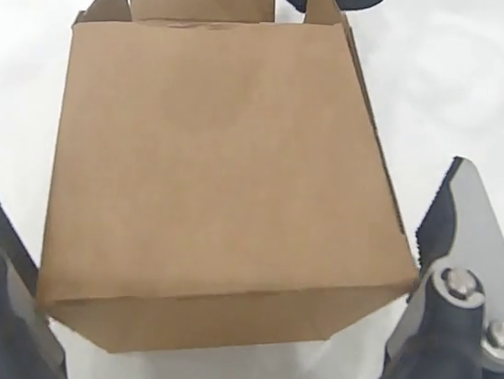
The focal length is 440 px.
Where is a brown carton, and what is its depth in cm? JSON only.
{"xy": [223, 195], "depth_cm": 9.6}
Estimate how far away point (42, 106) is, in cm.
21.0
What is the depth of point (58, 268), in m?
0.088
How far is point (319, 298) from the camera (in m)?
0.094
